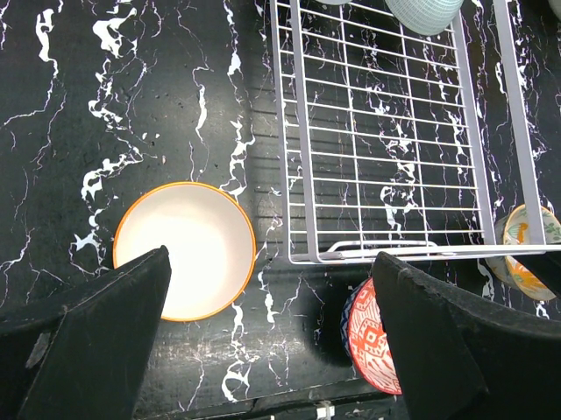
Input: What's the depth to the red patterned bowl seen at [372, 346]? No need to be exact.
Output: 14 in.
Input: Which of these is closer to the viewer: the spot at [29, 371] or the cream bowl seen at [188, 249]?
Output: The spot at [29, 371].
Input: the depth at the spot at [74, 38]? No need to be exact.
Output: 12 in.
Input: How big is the depth gap between the spot at [350, 90] and the spot at [121, 237]? No need to be exact.
Output: 6 in.
Input: Say how much deeper the spot at [347, 24] sits than the spot at [236, 27]. No need to be exact.
Output: 2 in.
